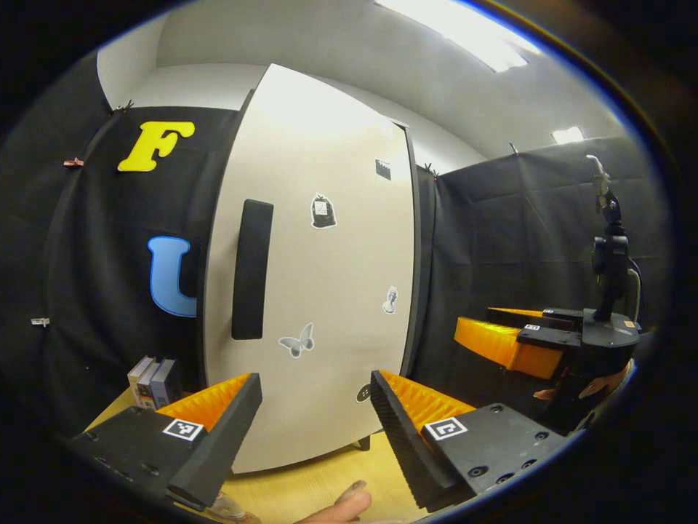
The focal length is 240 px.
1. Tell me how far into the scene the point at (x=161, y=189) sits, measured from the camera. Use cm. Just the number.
62.6
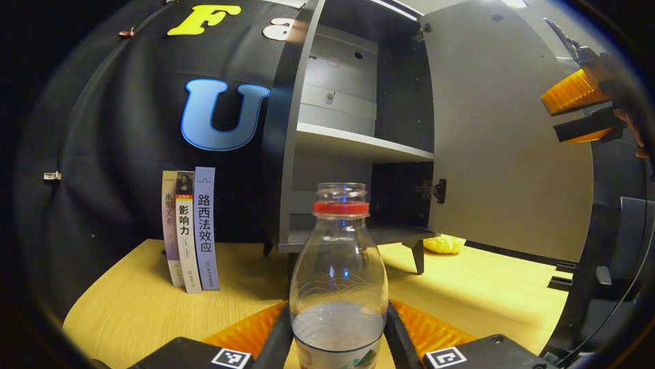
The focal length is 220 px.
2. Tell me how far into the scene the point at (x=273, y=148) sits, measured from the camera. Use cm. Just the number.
39.2
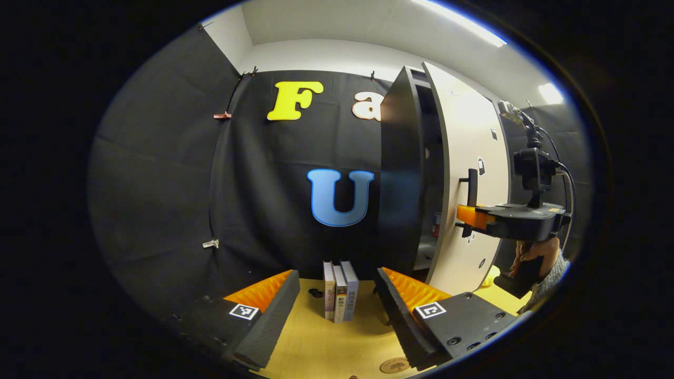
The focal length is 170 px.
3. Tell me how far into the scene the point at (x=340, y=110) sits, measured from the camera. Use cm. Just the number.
84.0
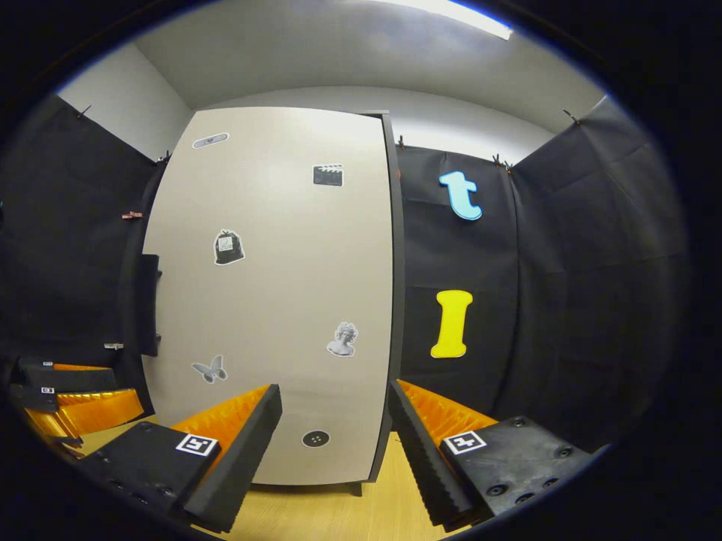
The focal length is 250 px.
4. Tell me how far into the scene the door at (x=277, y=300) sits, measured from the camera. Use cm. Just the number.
25.7
